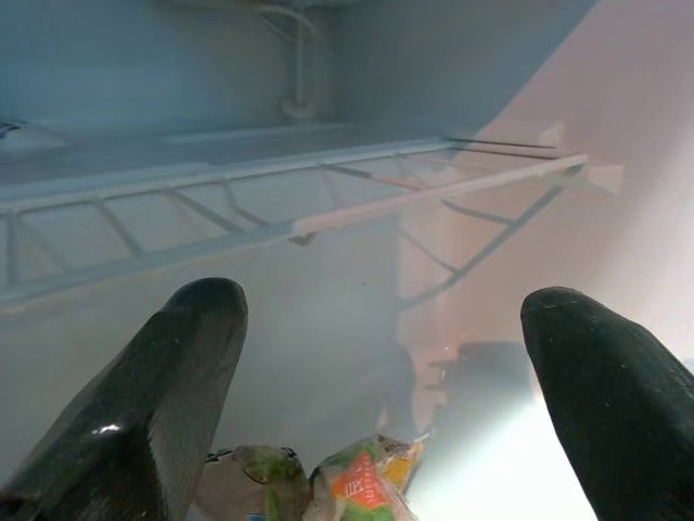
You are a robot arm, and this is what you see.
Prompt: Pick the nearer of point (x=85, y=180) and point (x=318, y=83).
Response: point (x=85, y=180)

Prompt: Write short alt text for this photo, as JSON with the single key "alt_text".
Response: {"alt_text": "Two dark gripper fingers reaching into a white compartment with a wire-edged shelf and plastic packets at the bottom"}

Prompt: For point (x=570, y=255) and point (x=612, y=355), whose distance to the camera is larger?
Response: point (x=570, y=255)

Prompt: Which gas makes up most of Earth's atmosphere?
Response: Nitrogen.

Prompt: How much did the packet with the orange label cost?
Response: Can't tell from the photo.

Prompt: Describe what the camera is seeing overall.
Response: The view is into a pale, glossy compartment that looks like the inside of a fridge or freezer, with a white wire-edged shelf across the upper part. Two dark gripper fingers come in from the left and right, and some colourful plastic packets sit at the bottom. Bright light washes out the lower right.

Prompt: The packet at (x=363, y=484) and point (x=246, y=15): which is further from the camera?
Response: point (x=246, y=15)

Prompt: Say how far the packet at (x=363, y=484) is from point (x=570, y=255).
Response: around 190 millimeters

